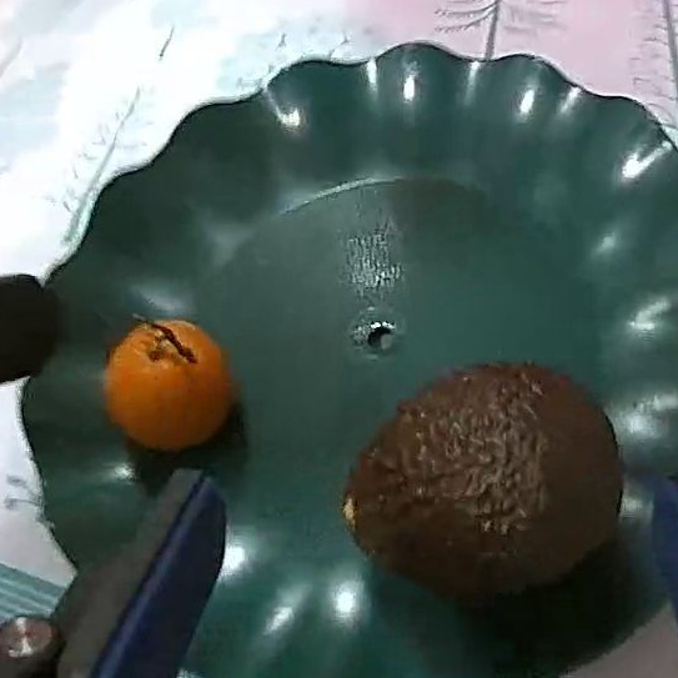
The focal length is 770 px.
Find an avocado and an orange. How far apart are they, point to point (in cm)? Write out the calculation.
Avocado: pixel (486, 490), depth: about 16.5 cm
Orange: pixel (167, 388), depth: about 21.3 cm
Offset across the image: about 9.1 cm
Depth offset = 21.3 - 16.5 = 4.8 cm
Straight-line distance = sqrt(offset across the image^2 + depth offset^2) = sqrt(9.1^2 + 4.8^2) = 10.3 cm
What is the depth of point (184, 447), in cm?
23.1
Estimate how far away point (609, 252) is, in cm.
25.6
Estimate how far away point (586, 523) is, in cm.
16.8
